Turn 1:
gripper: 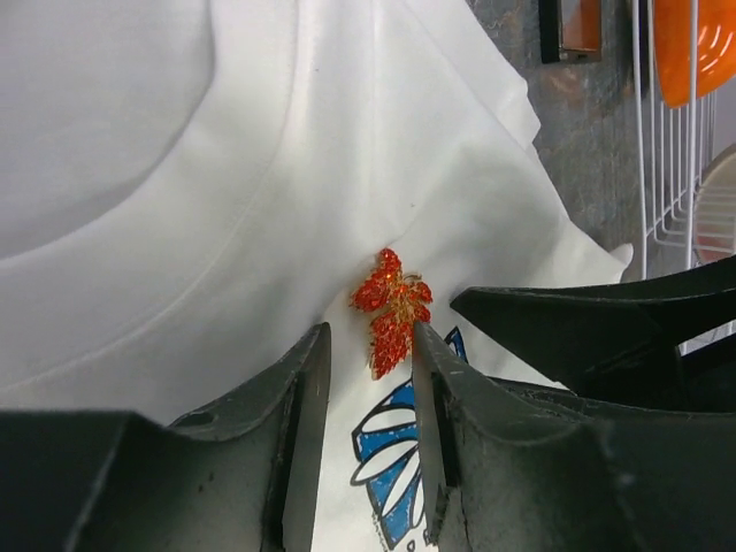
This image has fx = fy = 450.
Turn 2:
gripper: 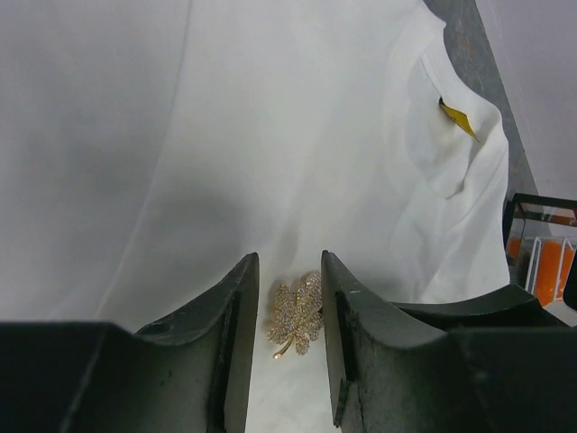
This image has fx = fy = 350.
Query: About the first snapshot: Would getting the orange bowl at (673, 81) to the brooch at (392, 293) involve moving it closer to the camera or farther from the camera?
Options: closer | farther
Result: closer
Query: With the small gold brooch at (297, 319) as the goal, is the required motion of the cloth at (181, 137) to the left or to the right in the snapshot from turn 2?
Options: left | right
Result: right
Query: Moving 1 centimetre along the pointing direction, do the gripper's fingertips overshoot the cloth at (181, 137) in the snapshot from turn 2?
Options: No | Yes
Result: No
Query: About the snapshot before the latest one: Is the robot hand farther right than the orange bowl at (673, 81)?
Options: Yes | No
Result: No
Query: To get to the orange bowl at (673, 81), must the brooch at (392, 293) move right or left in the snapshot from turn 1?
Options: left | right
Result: right
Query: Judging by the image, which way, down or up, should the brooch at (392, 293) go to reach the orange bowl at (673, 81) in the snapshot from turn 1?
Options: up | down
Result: up
